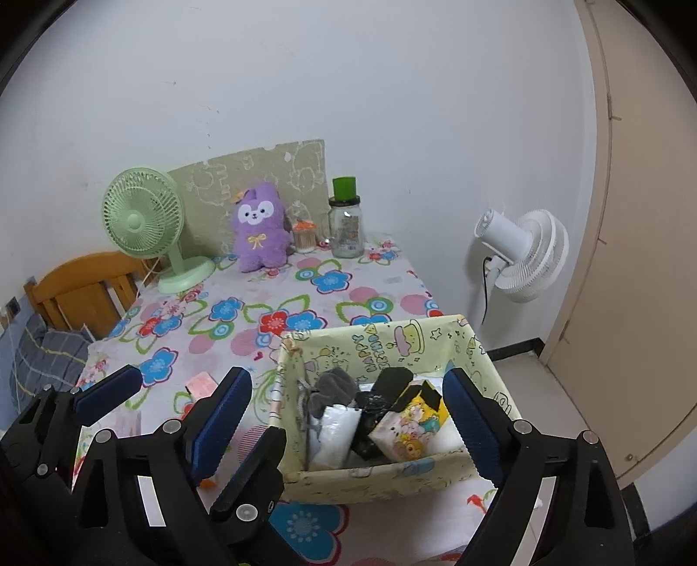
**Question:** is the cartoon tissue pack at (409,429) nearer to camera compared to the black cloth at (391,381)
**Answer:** yep

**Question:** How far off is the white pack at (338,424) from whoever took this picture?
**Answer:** 223 millimetres

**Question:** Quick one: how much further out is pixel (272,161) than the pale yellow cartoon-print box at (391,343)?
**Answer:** 327 millimetres

